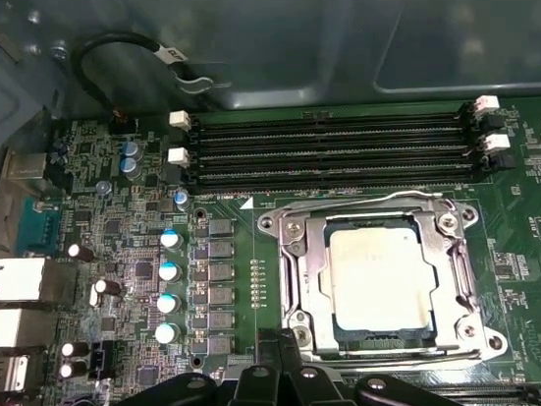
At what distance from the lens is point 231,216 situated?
0.612 ft

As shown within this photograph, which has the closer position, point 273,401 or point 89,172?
point 273,401

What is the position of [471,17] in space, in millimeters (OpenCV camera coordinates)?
(80, -73, 154)

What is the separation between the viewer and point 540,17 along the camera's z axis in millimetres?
156

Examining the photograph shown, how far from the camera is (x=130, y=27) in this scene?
0.496ft

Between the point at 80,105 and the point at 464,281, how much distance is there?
20.0cm

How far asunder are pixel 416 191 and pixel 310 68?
0.253ft

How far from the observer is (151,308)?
0.568ft

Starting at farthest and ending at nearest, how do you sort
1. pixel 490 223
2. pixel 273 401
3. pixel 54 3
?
pixel 490 223 > pixel 54 3 > pixel 273 401

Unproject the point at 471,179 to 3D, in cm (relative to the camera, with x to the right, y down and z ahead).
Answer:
(9.6, -1.1, 18.8)

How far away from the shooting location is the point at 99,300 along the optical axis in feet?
0.568

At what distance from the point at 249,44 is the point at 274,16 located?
1.9 centimetres

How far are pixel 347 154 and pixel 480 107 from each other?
0.065 m

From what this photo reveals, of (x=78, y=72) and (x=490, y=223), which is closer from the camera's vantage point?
(x=78, y=72)

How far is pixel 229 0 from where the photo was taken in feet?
0.469

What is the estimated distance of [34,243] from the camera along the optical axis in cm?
17.6

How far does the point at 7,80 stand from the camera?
0.134 metres

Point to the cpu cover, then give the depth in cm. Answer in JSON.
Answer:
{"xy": [460, 278], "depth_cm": 17.1}
